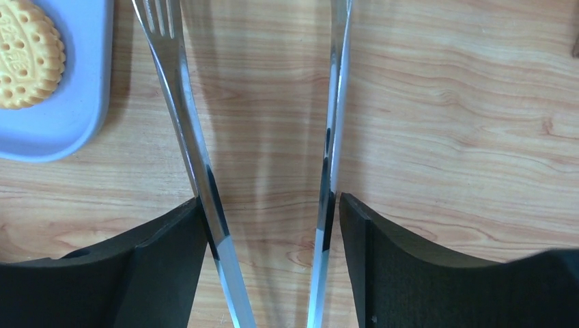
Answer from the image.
Which of the point at (86, 256) and the point at (313, 244) is at the front, depth-wise?
the point at (86, 256)
which one is more distant the point at (455, 199) or the point at (19, 153)
the point at (455, 199)
Estimate the camera's range to the point at (242, 229). Give it in meters. No need to be exact.
0.16 metres
